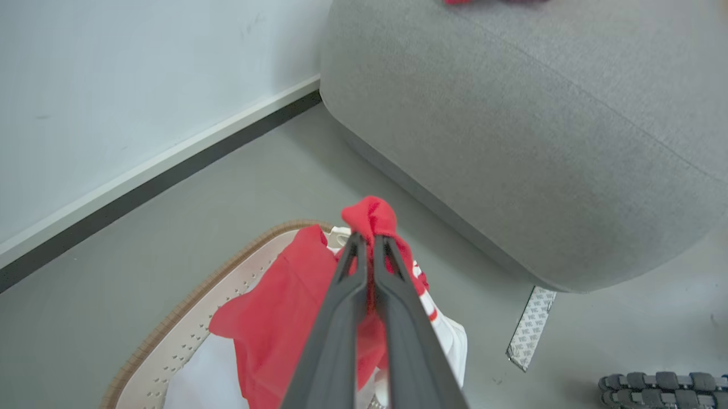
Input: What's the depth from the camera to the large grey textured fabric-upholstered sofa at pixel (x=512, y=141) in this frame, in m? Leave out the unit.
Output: 0.32
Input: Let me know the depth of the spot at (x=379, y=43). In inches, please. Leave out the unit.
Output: 14
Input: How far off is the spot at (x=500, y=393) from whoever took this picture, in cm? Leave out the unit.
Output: 43
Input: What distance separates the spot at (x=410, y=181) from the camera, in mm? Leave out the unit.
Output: 474
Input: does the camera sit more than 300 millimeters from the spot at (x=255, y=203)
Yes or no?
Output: yes
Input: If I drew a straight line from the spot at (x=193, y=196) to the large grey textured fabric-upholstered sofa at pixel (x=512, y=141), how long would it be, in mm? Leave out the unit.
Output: 537
